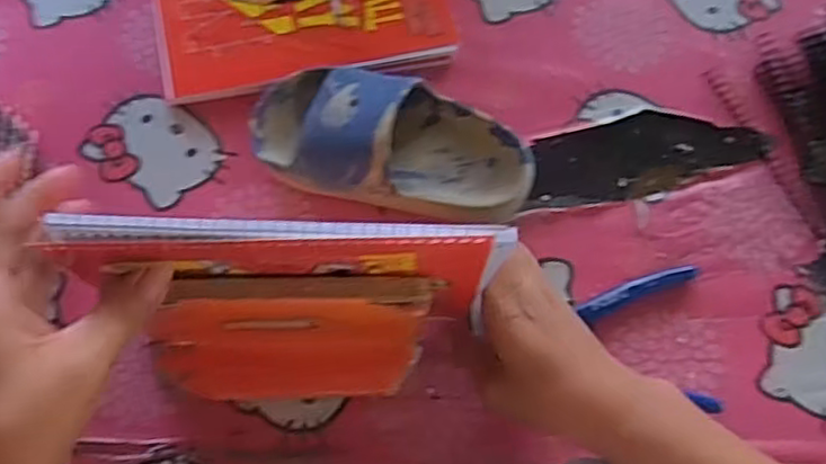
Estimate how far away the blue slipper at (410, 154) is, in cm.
46.4
